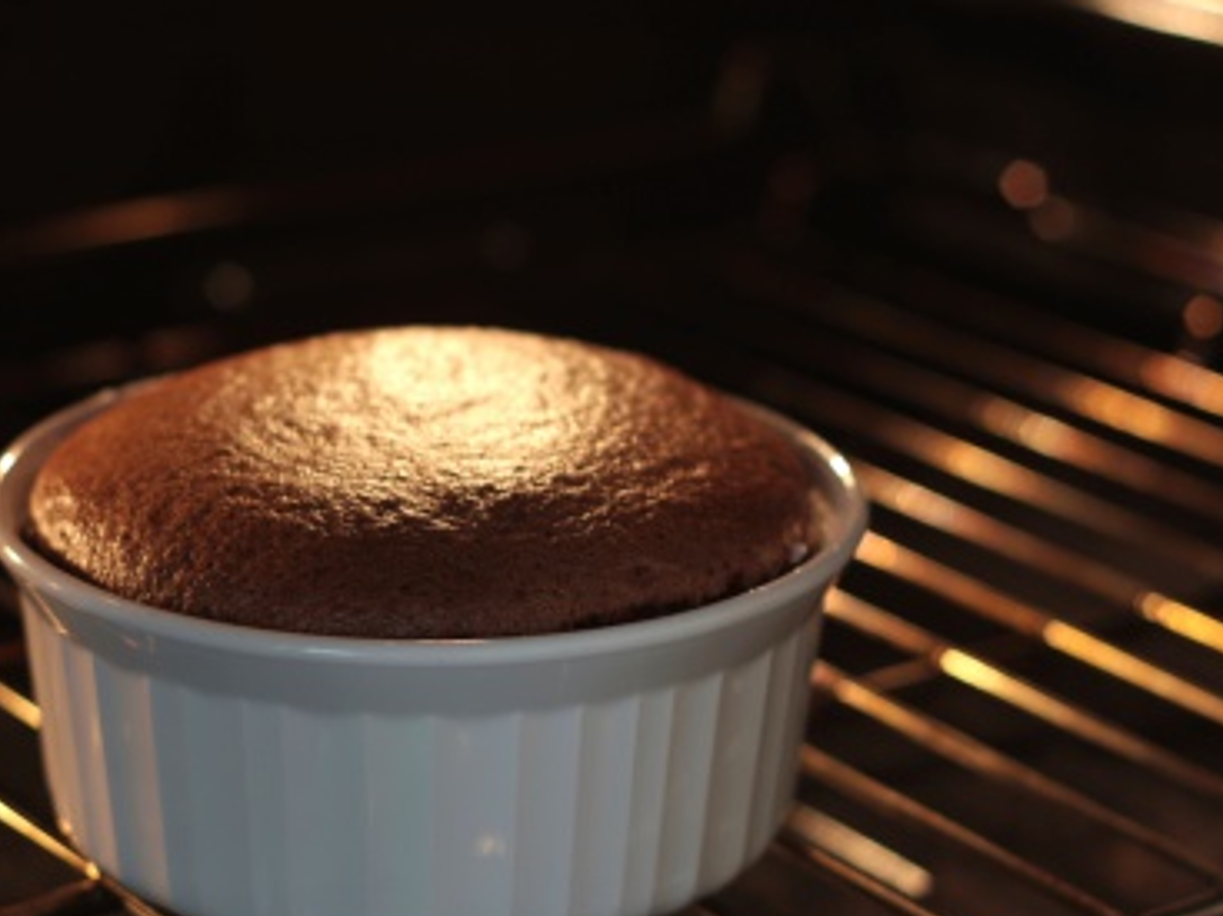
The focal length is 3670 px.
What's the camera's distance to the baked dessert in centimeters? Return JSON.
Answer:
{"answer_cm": 51.4}
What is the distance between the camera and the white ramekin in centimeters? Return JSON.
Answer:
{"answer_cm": 50.1}
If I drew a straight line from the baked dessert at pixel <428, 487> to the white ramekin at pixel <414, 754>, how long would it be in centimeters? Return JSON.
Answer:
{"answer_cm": 3.9}
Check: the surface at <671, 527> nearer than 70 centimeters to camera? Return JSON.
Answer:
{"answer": true}
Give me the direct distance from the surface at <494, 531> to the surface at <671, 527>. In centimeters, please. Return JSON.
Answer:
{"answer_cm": 2.7}
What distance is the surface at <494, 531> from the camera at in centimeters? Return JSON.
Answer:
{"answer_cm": 50.6}
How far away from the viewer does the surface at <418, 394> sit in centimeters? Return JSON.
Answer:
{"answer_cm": 54.3}
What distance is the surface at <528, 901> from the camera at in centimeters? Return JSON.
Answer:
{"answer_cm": 51.9}
